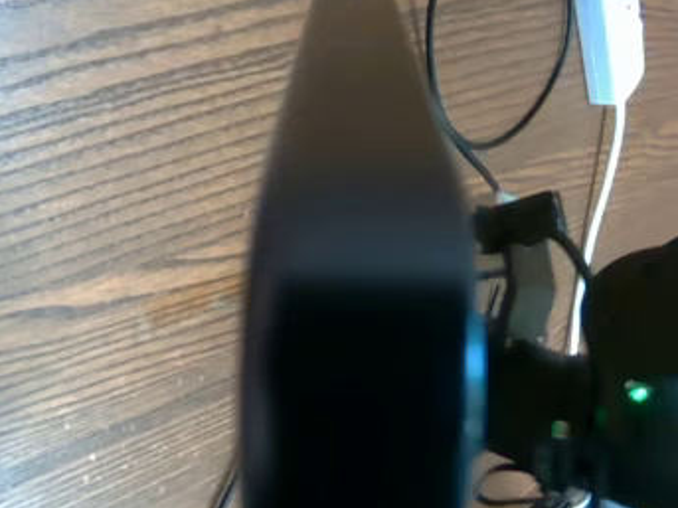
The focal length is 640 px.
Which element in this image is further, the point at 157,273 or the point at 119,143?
the point at 157,273

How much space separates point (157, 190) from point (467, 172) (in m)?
0.246

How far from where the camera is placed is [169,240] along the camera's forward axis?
0.978ft

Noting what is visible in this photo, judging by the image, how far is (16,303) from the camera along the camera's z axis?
252mm

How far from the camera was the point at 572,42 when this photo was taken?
0.535 meters

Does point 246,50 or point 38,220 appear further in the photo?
point 246,50

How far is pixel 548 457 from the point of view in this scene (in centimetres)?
27.4

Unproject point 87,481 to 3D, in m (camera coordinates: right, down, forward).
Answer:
(-0.118, 0.107, 0.290)

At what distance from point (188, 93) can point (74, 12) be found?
60 millimetres

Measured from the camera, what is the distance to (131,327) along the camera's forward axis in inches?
11.51

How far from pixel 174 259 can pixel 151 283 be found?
1.6 centimetres

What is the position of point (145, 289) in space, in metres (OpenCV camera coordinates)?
(-0.090, 0.017, 0.294)

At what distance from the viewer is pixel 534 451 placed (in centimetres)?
27.9

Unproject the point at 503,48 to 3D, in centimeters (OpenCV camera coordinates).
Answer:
(11.4, -14.4, 46.6)

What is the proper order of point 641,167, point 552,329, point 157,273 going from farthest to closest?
point 641,167, point 552,329, point 157,273

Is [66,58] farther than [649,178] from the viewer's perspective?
No

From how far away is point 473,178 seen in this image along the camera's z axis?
47.1cm

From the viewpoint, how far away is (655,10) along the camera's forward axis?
639 millimetres

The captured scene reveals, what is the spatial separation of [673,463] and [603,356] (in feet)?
0.157

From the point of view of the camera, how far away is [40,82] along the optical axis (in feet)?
0.801

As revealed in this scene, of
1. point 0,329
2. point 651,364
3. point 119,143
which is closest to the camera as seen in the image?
point 651,364

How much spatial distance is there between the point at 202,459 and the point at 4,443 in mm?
109

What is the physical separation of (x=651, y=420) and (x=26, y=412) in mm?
241
